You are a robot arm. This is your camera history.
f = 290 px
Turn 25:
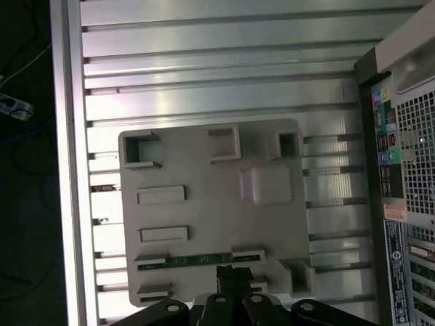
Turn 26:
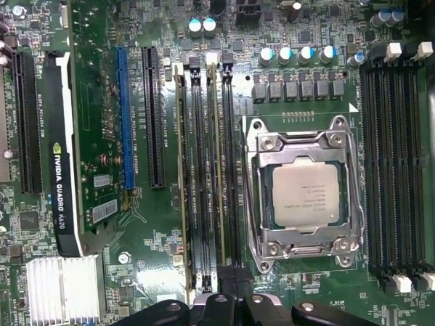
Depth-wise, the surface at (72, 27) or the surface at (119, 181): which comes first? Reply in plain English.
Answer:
The surface at (72, 27) sits closer.
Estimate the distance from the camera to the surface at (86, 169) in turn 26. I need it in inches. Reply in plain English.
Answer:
Approximately 4.9 inches.
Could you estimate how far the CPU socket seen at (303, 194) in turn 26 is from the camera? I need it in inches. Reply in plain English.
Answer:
The camera is 7.3 inches from the CPU socket seen at (303, 194) in turn 26.
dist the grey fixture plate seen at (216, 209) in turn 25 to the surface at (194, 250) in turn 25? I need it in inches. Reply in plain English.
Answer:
It comes to 2.2 inches.
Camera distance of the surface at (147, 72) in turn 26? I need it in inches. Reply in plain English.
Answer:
7.2 inches or so.
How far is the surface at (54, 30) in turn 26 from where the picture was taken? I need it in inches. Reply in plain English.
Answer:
Roughly 7.4 inches from the viewpoint.
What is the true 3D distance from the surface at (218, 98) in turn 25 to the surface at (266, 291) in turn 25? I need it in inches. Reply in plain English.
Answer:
About 9.1 inches, straight-line.
